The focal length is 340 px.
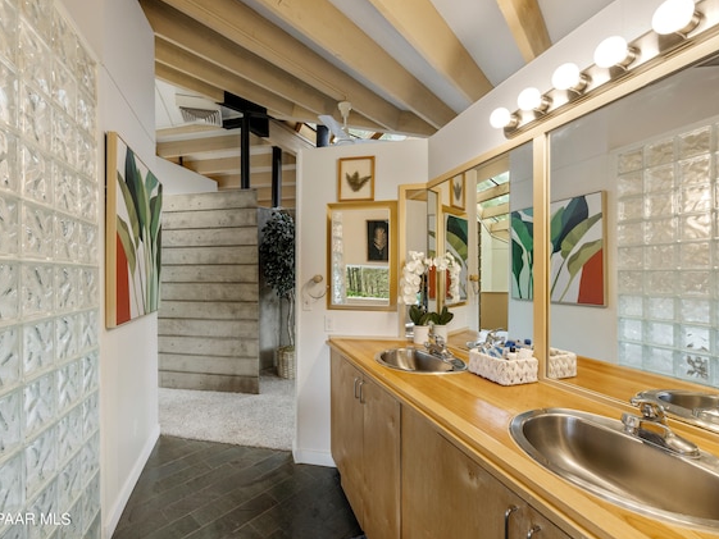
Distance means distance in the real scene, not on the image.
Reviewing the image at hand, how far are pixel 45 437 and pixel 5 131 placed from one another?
3.03 ft

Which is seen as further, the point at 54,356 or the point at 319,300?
the point at 319,300

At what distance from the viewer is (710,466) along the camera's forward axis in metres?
0.77

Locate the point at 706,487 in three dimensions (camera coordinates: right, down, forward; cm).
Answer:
(76, 48, 76)

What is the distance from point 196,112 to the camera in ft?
12.0

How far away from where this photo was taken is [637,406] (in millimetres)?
1041

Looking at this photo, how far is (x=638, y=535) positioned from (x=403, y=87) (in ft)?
9.26

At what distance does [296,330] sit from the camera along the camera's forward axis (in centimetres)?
252

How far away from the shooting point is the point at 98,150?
1.53m

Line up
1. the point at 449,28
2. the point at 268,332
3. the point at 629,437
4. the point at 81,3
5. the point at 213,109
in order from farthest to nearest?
the point at 268,332 > the point at 213,109 > the point at 449,28 > the point at 81,3 > the point at 629,437

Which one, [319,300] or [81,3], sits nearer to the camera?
[81,3]

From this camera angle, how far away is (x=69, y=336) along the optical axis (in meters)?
1.26

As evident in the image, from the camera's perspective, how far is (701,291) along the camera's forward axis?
3.24ft

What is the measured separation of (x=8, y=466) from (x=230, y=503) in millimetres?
1380

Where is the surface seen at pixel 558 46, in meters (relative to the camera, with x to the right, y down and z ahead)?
(0.80, -0.91, 1.41)

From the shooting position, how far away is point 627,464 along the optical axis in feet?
3.07

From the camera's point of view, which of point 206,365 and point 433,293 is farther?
point 206,365

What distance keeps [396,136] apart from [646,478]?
384 centimetres

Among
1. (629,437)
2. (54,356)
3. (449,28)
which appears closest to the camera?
(629,437)

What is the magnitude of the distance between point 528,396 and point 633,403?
30cm

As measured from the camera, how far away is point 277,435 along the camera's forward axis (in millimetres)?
2814

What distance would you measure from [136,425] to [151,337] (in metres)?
0.65

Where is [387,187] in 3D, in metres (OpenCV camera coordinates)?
(0.20, -0.58, 2.42)
